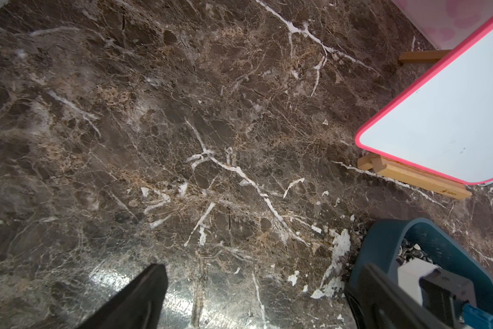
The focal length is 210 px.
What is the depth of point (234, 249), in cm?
25.7
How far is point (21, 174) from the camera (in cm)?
19.6
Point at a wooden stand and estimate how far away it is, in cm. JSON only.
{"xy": [393, 169], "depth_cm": 27.9}
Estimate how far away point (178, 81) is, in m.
0.252
